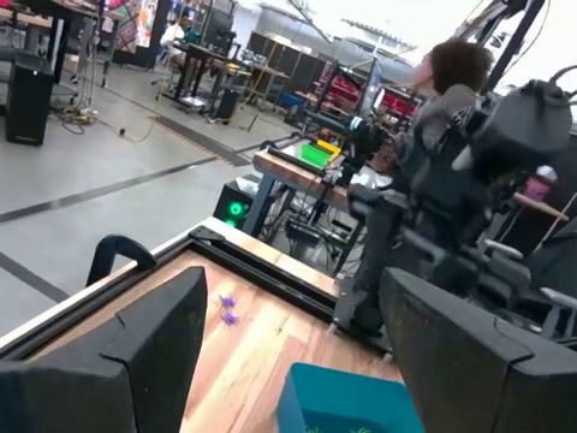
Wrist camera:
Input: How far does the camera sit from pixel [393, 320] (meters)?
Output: Estimated at 0.10 m.
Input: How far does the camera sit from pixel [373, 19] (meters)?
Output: Estimated at 5.00 m.
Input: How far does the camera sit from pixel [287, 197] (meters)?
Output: Estimated at 2.99 m.
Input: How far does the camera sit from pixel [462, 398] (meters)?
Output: Estimated at 0.07 m.
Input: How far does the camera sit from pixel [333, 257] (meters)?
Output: Estimated at 2.99 m.
